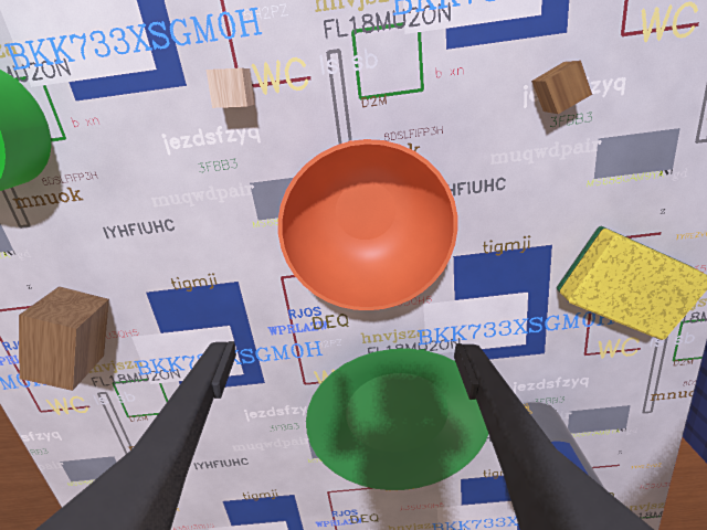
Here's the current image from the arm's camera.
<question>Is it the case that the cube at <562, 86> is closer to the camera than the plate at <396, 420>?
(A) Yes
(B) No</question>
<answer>A</answer>
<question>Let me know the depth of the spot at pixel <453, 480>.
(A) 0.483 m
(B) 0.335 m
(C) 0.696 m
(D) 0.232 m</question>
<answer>A</answer>
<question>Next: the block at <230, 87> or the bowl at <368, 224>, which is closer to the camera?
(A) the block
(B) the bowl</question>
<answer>A</answer>
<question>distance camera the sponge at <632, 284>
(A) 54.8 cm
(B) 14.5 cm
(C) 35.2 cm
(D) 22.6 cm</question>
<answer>C</answer>
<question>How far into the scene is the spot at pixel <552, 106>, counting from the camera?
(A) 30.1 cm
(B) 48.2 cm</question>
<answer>A</answer>
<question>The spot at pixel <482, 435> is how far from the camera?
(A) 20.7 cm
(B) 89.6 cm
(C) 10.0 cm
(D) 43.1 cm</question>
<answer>D</answer>
